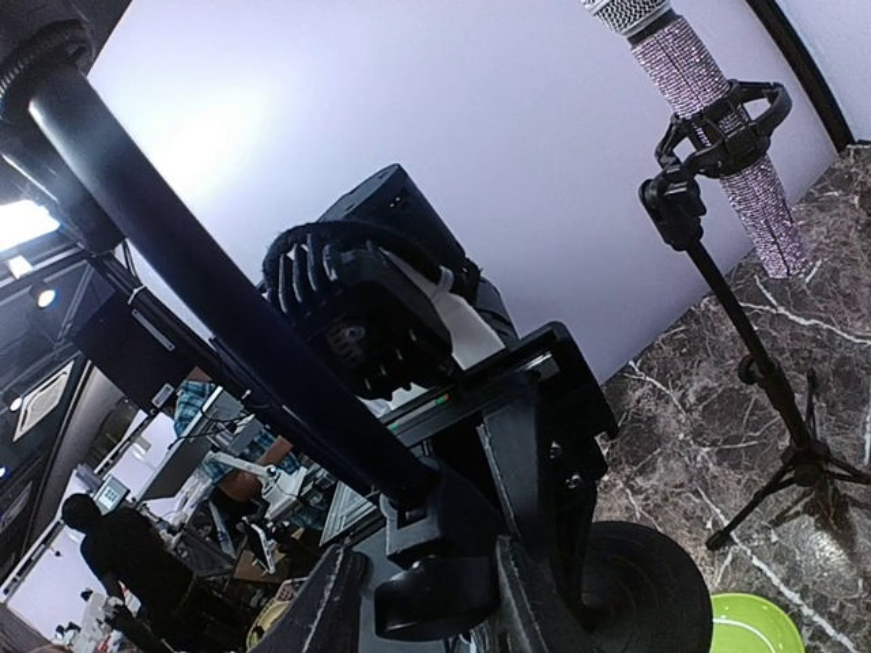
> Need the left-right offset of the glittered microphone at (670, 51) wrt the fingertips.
right 13.6cm
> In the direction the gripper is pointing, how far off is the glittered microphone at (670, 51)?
roughly 18.6cm
